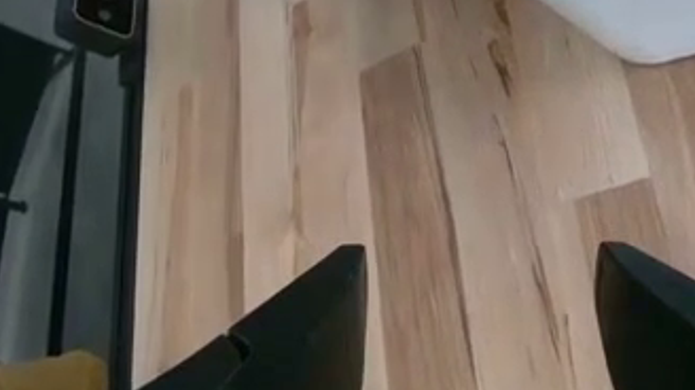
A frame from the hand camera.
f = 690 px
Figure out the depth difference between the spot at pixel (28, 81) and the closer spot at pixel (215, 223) Depth-wise, the spot at pixel (28, 81) exceeds the spot at pixel (215, 223) by 1859 mm.
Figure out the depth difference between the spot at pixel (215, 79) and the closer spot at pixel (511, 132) Depth-wise, the spot at pixel (215, 79) exceeds the spot at pixel (511, 132) by 142 mm.
